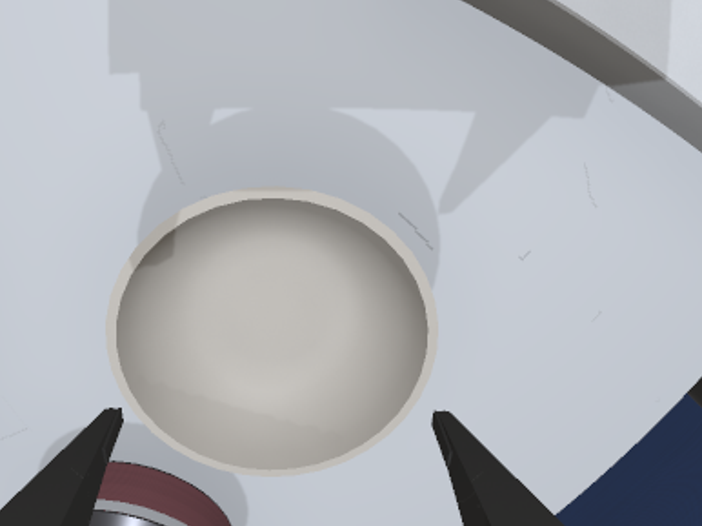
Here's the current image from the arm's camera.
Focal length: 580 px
Going straight from the surface at (651, 111) to the surface at (179, 430) covers 18.0 cm.
Relative to the camera, the surface at (313, 308) sits at a depth of 17.9 cm.
Of the surface at (651, 111) and the surface at (337, 512), the more distant from the viewpoint is the surface at (337, 512).
In the real scene, the surface at (228, 514) and the bowl at pixel (271, 332) are separated by 8.9 cm, point to point.
From the viewpoint of this photo, the bowl at pixel (271, 332) is 18.0 cm away.
